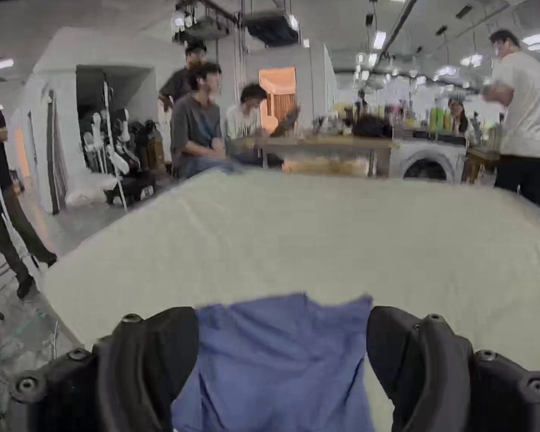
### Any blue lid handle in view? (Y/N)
N.

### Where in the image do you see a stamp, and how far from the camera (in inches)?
Not in this picture.

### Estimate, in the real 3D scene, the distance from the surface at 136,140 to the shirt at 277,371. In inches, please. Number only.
194.2

